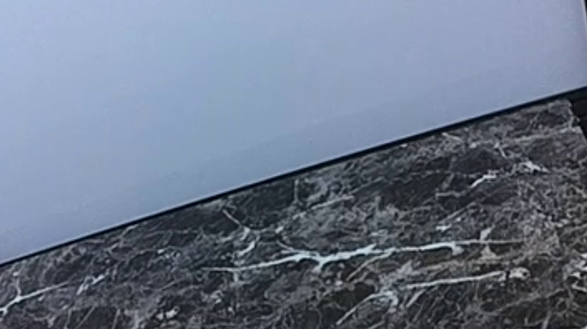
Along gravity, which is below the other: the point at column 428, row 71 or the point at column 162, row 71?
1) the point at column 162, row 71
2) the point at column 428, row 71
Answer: 2
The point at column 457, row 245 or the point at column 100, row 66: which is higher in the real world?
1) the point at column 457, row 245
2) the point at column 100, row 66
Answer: 2
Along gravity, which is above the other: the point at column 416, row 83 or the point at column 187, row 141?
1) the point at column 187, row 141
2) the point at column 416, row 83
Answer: 1
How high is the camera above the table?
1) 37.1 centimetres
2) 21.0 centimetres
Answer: 1
